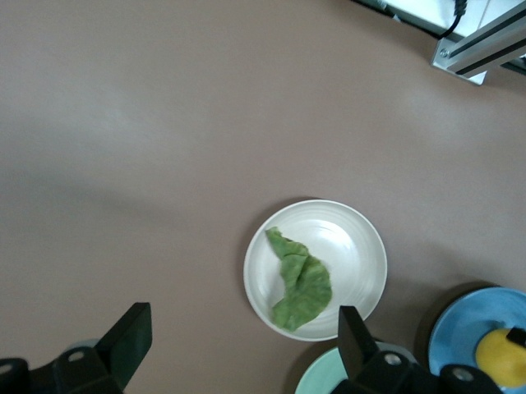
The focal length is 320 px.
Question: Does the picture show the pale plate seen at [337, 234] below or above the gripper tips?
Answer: Above

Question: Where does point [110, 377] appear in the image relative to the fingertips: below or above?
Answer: Below

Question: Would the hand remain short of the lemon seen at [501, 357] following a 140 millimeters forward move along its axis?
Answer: Yes

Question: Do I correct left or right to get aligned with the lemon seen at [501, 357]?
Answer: Right

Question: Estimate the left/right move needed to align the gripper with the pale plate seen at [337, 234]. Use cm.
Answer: 11.1 centimeters right

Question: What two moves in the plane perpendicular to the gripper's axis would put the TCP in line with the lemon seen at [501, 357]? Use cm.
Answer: 32.4 centimeters right, 16.9 centimeters down

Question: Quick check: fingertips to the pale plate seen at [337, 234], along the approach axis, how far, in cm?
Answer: 28.8 centimeters

